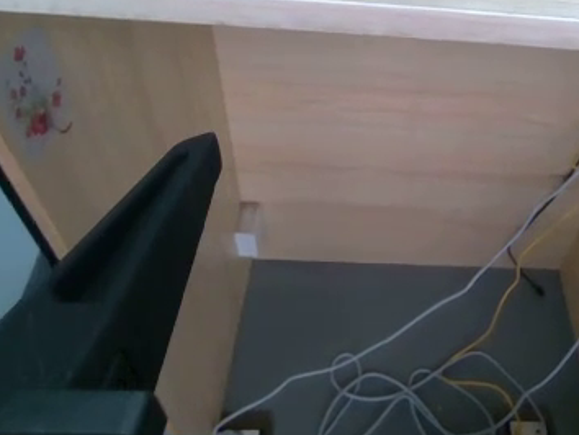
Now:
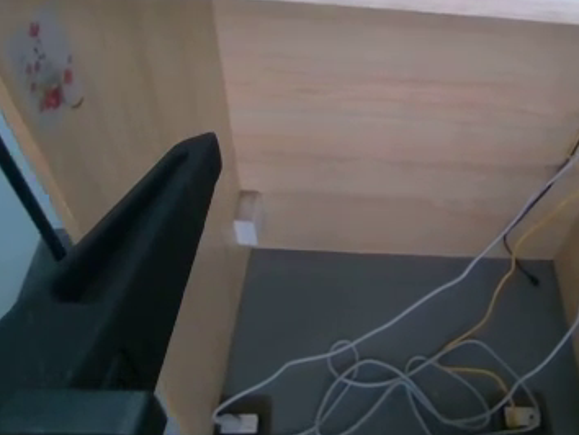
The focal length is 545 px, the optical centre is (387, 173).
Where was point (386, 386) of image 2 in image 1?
[389, 400]
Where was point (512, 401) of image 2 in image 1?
[518, 415]
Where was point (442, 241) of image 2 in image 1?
[446, 251]
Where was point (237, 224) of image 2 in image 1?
[238, 236]
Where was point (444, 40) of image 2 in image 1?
[446, 50]
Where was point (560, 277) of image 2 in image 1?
[565, 287]
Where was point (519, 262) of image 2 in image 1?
[524, 272]
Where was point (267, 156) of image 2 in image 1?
[268, 167]
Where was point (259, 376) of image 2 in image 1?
[260, 391]
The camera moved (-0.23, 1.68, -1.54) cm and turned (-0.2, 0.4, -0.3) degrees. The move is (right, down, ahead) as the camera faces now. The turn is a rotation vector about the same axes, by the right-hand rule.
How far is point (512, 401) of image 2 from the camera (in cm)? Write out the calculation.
Same point in image 1: (518, 415)
Lens distortion: small
With the camera's turn undone = (518, 415) rotated by (0.2, -0.4, 0.3) degrees = (513, 413)
Disparity in y = 413 - 401 = 12 px
Pixels from centre = 413 - 173 = 240 px
Depth = (focal length · move down - pixels from centre · move ahead) / disparity = (545 · 1.68 - 240 · (-1.54)) / 12 = (915.6 - (-369.6)) / 12 = 1285.2 / 12 = 107.1 cm
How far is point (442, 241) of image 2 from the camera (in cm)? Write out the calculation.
Same point in image 1: (446, 251)
Lens distortion: small
With the camera's turn undone = (446, 251) rotated by (0.2, -0.4, 0.3) degrees = (442, 249)
Disparity in y = 249 - 241 = 8 px, too small to triangulate
Depth by eye ≈ 124.9 cm
